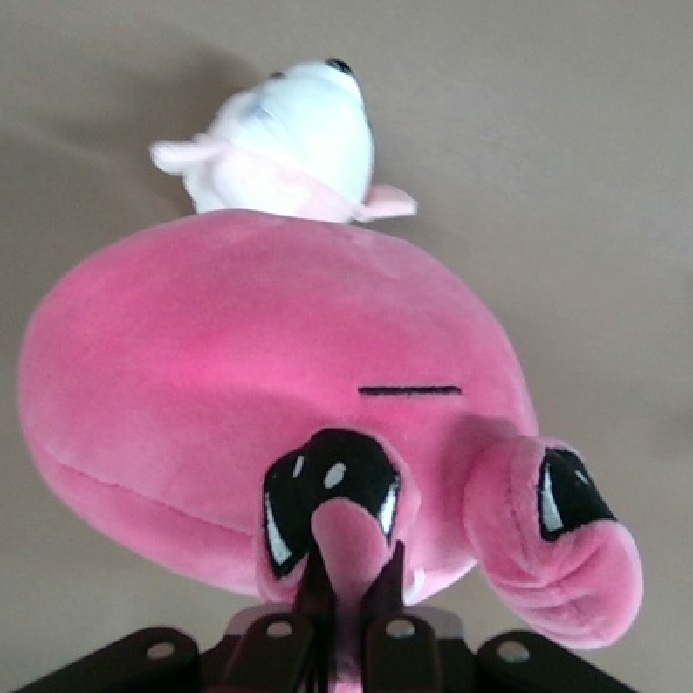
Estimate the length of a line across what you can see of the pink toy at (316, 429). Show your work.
Real size ≈ 18.8 cm
Opposite edges: (81, 265), (617, 638)
Size in pixels = √((617 − 81)² + (638 − 265)²) = 653 px
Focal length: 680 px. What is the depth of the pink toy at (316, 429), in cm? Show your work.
Depth = focal length × real size ÷ size in pixels = 680 × 18.8 ÷ 653 = 19.6 cm
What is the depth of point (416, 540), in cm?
18.4
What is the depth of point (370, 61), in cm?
54.9
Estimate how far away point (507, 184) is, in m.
0.64
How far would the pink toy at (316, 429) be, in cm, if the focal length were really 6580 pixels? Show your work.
Depth = focal length × real size ÷ size in pixels = 6580 × 18.8 ÷ 653 = 189.4 cm
